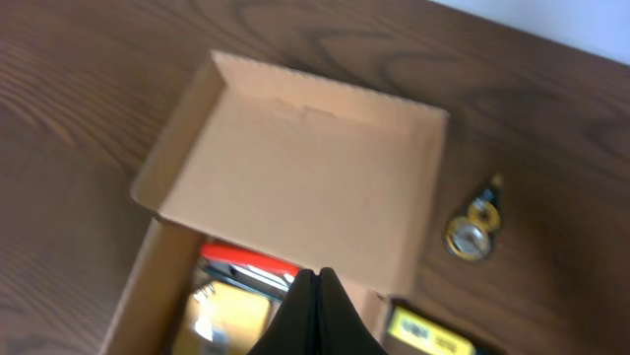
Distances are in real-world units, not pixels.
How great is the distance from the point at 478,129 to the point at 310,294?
1.118 ft

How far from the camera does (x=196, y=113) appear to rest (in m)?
0.27

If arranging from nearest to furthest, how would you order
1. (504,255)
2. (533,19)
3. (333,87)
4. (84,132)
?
(333,87), (504,255), (533,19), (84,132)

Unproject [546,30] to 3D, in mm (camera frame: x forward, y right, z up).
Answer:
(362, 269, 167)

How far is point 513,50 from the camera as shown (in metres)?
0.37

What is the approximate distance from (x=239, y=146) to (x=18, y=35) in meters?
0.41

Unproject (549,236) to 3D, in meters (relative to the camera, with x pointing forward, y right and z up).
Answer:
(0.320, 0.240, -0.061)

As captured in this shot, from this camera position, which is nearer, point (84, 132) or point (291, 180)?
point (291, 180)

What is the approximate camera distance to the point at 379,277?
0.762 ft

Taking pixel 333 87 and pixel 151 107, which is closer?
pixel 333 87

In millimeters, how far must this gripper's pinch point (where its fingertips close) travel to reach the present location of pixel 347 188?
164

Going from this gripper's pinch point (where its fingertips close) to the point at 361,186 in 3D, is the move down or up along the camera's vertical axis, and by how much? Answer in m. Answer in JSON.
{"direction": "up", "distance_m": 0.026}

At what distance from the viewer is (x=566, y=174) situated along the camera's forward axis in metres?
0.33

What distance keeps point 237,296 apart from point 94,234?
0.18 m

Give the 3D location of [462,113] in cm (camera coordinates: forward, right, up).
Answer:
(35.6, 16.8, 6.9)

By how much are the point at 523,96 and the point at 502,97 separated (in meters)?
0.02

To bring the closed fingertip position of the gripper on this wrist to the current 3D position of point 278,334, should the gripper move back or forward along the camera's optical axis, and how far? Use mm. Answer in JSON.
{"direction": "back", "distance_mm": 37}

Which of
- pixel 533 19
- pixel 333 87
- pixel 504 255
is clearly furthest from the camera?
pixel 533 19

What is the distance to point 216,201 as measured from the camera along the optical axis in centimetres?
25.7

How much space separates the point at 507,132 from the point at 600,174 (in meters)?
0.10

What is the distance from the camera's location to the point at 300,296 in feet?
0.24

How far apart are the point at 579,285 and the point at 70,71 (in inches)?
24.88

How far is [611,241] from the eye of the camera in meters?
0.31

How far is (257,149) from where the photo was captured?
0.884 feet

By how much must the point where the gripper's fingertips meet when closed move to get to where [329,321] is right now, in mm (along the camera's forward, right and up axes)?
(-33, 4, 6)

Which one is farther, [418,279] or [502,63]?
[502,63]

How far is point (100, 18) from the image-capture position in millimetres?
426
